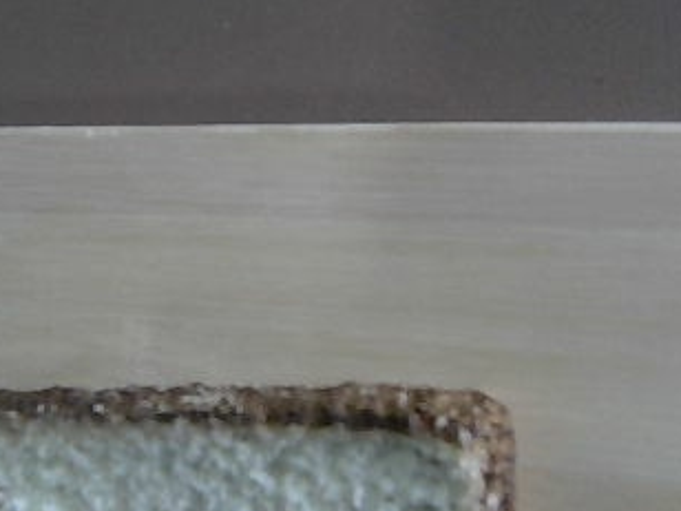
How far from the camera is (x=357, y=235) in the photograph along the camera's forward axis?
172 millimetres

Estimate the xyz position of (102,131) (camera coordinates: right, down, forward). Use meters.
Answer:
(-0.043, -0.023, 0.186)

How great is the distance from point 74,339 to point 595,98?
0.103m

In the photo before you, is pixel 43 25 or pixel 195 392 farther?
pixel 43 25

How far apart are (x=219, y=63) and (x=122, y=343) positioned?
5.6cm

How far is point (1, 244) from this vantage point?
7.62 inches

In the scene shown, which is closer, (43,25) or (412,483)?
(412,483)

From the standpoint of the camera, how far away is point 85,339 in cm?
18.9

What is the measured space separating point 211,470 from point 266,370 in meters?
0.022

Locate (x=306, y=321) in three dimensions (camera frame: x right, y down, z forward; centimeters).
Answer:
(-0.6, 1.1, 17.5)

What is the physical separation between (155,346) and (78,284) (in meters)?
0.019

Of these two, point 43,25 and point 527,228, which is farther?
point 43,25

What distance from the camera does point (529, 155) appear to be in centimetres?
16.2

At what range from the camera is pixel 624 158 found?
15.8 cm

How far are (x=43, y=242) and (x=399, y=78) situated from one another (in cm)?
7.3

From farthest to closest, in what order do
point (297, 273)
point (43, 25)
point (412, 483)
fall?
point (43, 25)
point (297, 273)
point (412, 483)

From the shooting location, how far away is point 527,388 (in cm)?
16.3

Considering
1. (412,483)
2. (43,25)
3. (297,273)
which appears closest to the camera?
(412,483)

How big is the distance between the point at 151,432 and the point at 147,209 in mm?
41

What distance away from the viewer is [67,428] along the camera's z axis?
0.171 m

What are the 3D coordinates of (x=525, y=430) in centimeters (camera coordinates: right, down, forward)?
(2.9, 2.8, 16.4)

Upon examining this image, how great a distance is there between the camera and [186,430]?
164 mm

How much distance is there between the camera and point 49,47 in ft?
0.676
